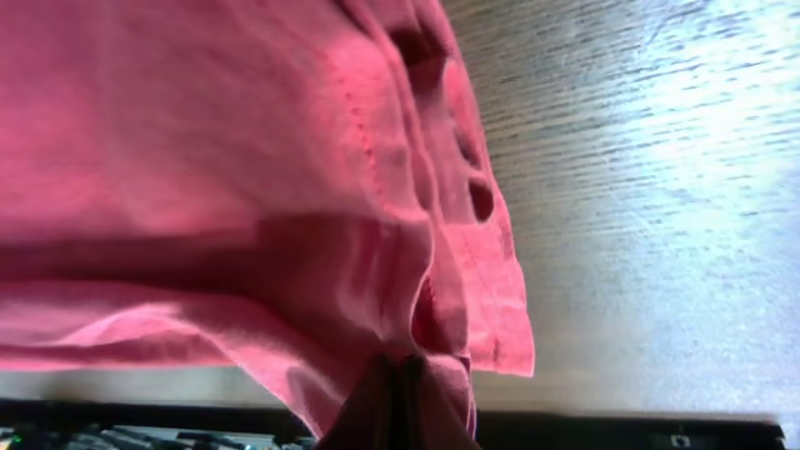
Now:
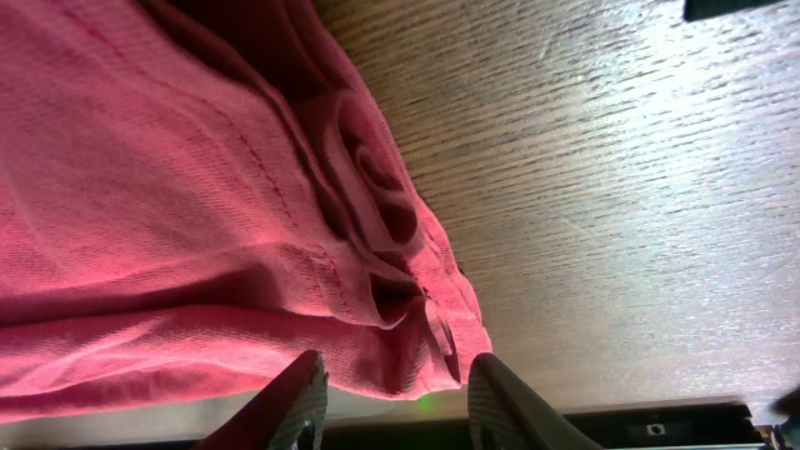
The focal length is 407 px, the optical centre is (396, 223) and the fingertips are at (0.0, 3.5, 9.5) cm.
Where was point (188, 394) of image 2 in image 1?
[221, 359]
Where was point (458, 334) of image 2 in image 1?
[502, 323]
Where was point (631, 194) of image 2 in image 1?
[708, 191]
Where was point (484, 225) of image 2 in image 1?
[548, 212]
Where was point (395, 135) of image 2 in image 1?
[481, 112]
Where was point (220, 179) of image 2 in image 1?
[312, 140]
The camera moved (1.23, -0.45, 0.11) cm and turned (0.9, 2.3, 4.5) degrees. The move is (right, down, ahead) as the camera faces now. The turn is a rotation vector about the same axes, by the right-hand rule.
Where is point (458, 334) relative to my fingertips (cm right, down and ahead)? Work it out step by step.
Same point in image 1: (502, 323)
Lens distortion: small
Without the rotation = (502, 323) rotated by (-0.9, -2.3, -4.5) degrees = (493, 321)
Shift in x = 493 - 458 = 35 px
Pixels from centre = 493 - 396 = 97 px
Depth = (focal length * move right - pixels from centre * move ahead) / shift = (407 * 1.23 - 97 * 0.11) / 35 = (500.61 - 10.67) / 35 = 489.94 / 35 = 14.0 cm
Right of the camera = (x - centre x) * depth / focal length = (458 - 396) * 14.0 / 407 = 2.1 cm
Down from the camera = (y - centre y) * depth / focal length = (334 - 223) * 14.0 / 407 = 3.8 cm
Offset = (right, down, depth) - fingertips = (2.1, 3.8, 14.0) - (0.0, 3.5, 9.5) = (2.1, 0.3, 4.5) cm
Between the fingers? no
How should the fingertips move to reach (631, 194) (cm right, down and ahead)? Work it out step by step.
Same point in image 1: (708, 191)
Lens distortion: small
Without the rotation = (708, 191) rotated by (-0.9, -2.3, -4.5) degrees = (679, 175)
Shift in x = 679 - 631 = 48 px
Pixels from centre = 679 - 396 = 283 px
Depth = (focal length * move right - pixels from centre * move ahead) / shift = (407 * 1.23 - 283 * 0.11) / 48 = (500.61 - 31.13) / 48 = 469.48 / 48 = 9.8 cm
Right of the camera = (x - centre x) * depth / focal length = (631 - 396) * 9.8 / 407 = 5.7 cm
Down from the camera = (y - centre y) * depth / focal length = (194 - 223) * 9.8 / 407 = -0.7 cm
Offset = (right, down, depth) - fingertips = (5.7, -0.7, 9.8) - (0.0, 3.5, 9.5) = (5.7, -4.2, 0.3) cm
Between the fingers? no
